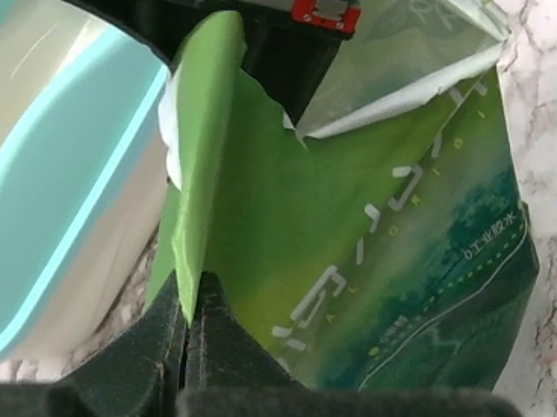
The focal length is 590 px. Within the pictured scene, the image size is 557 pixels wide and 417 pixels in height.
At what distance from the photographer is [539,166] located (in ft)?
1.255

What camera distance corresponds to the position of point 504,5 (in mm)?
437

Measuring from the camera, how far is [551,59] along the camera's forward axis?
15.93 inches

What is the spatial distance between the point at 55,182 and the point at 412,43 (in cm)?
30.1

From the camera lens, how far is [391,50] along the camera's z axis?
0.211 meters

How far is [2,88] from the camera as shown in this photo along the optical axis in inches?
26.01

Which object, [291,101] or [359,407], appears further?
[291,101]

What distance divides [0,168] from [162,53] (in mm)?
259

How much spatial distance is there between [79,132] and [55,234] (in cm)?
8.0

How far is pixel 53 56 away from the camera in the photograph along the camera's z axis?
695 mm

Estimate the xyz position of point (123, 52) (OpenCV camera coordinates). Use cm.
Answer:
(-11.6, -11.7, 43.5)

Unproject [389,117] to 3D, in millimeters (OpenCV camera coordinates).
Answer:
(37, -31, 204)

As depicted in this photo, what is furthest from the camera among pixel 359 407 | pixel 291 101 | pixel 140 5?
pixel 291 101

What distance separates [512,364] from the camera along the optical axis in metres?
0.348

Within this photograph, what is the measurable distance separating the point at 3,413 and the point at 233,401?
0.013 metres

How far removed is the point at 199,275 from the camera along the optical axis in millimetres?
125

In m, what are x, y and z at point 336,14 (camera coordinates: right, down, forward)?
(0.017, -0.057, 0.176)

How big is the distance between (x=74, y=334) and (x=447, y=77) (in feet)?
1.301

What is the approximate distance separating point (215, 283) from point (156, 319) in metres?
0.029

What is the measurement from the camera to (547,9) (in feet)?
1.375

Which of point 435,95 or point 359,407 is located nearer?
point 359,407

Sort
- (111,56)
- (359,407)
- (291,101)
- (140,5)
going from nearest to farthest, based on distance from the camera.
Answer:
(359,407), (140,5), (291,101), (111,56)
